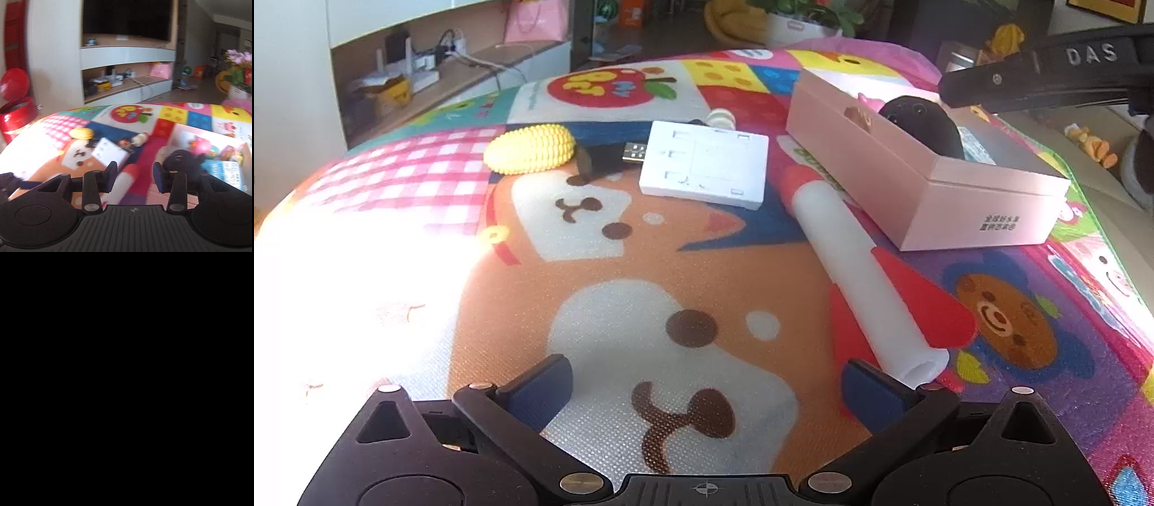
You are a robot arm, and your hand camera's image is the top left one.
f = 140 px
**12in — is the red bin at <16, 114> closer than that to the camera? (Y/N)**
N.

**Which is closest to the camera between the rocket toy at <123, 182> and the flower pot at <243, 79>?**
The rocket toy, I think.

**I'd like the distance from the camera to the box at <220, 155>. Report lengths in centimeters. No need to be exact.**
It's roughly 30cm from the lens.

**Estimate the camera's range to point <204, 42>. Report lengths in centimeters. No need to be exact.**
About 358cm.

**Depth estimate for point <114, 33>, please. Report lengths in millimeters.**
1364mm from the camera.

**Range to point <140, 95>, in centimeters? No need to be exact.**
Point <140, 95> sits about 189cm away.

